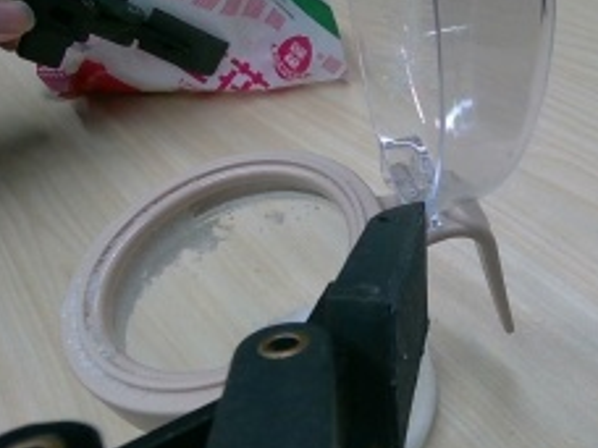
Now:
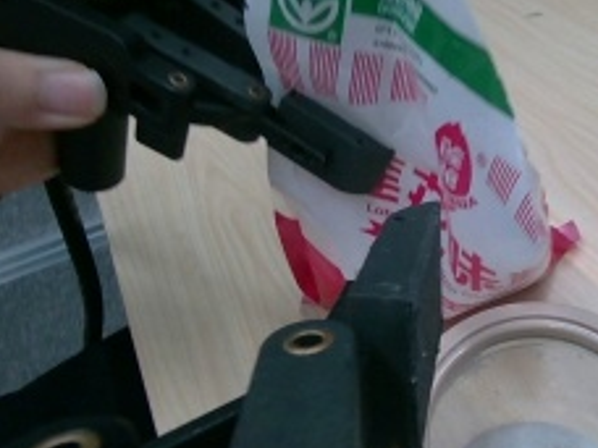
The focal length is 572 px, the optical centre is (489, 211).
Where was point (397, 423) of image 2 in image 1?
on the gripper
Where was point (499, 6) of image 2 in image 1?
out of view
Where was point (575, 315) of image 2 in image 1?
[281, 152]
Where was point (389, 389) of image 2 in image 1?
on the gripper
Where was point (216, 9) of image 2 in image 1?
moved
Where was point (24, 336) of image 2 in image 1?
out of view
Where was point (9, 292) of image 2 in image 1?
out of view
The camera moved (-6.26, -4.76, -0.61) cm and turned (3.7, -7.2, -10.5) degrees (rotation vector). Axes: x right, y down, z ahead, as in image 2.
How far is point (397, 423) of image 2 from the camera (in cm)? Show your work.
Same point in image 1: it moves with the camera, so can't triangulate
Depth by eye ≈ 7.6 cm
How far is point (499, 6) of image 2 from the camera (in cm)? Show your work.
Same point in image 1: out of view, so can't triangulate
Depth by eye ≈ 55.1 cm
